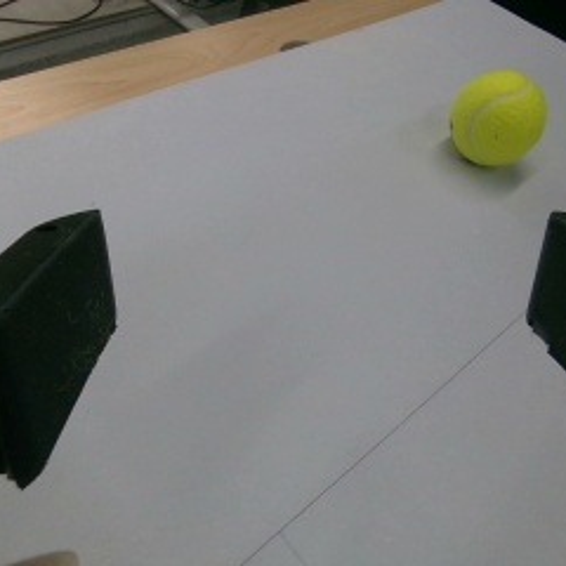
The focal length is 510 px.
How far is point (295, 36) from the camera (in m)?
0.528
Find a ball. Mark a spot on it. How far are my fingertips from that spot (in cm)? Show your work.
Where the fingertips would meet: at (312, 261), depth ~ 10.8 cm
Ball: at (498, 114), depth ~ 34.5 cm
Ahead = object depth - fingertip depth = 34.5 - 10.8 = 23.7 cm
Right of the fingertips ~ 13.6 cm
Down from the fingertips ~ -11.0 cm
Straight-line distance = sqrt(ahead**2 + right**2 + down**2) = sqrt(23.7**2 + 13.6**2 + (-11.0)**2) = 29.5 cm
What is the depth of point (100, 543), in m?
0.202
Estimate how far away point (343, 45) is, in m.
0.483
